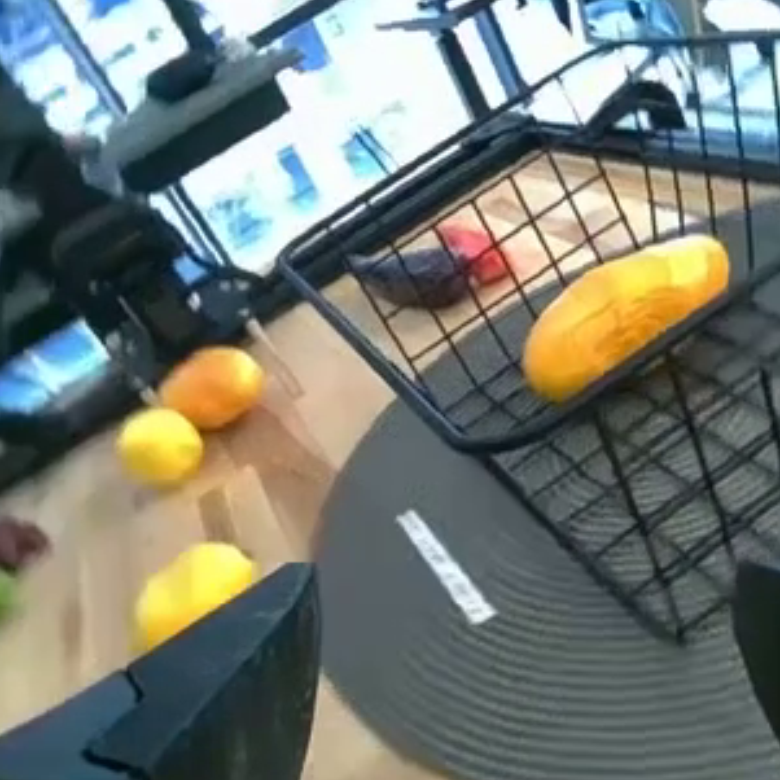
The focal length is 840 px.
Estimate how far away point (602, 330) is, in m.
0.394
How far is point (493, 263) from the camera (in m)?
0.605
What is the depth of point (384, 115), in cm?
386.2
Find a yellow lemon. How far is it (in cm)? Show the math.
Pixel: (206, 576)
Edge pixels: (134, 624), (242, 552)
Span in the image = √((242 - 134)² + (624 - 552)²) = 130 px
Physical span ≈ 5.9 cm
Distance from the camera = focal length × physical span / span in the image = 840 × 5.9 / 130 = 38.1 cm
